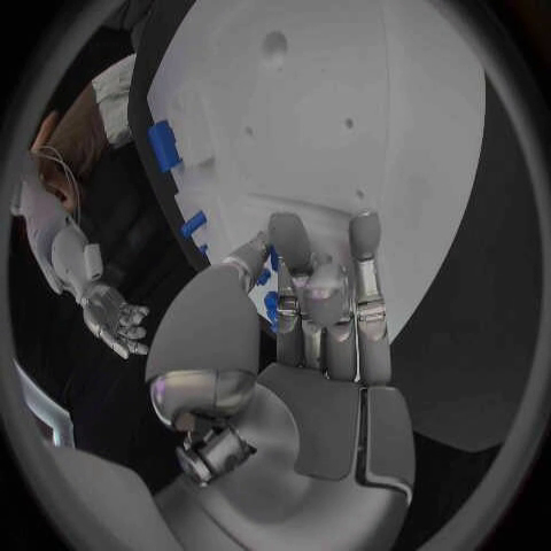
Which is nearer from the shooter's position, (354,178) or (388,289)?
(354,178)

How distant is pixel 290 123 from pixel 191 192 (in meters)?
0.202

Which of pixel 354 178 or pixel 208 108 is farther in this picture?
pixel 208 108

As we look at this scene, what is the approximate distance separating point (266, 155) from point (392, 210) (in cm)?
8.6

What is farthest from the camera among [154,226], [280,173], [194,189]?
[154,226]

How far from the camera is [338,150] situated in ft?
0.228

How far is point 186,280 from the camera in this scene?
1.024 metres

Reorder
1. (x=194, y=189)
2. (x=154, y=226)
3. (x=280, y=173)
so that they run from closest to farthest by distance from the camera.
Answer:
1. (x=280, y=173)
2. (x=194, y=189)
3. (x=154, y=226)

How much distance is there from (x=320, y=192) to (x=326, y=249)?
0.036 metres

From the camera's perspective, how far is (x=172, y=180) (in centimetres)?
25.8

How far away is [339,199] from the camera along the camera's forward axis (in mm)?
84

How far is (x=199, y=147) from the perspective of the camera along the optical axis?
12.2cm

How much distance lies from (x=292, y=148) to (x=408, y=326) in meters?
0.151

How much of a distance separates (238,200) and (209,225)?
79mm

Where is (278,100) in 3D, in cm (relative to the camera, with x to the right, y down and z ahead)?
(0.0, -8.2, 7.0)

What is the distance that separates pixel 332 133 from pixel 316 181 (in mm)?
26

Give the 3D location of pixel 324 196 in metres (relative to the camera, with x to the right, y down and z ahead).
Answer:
(0.028, -0.039, 0.089)

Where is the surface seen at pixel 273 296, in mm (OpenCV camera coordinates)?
(-7, 23, 212)

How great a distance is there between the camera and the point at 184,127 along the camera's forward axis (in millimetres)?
110

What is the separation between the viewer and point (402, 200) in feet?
0.222

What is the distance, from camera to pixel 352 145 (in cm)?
6.3

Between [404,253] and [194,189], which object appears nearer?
[404,253]

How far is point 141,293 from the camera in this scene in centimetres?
94.5
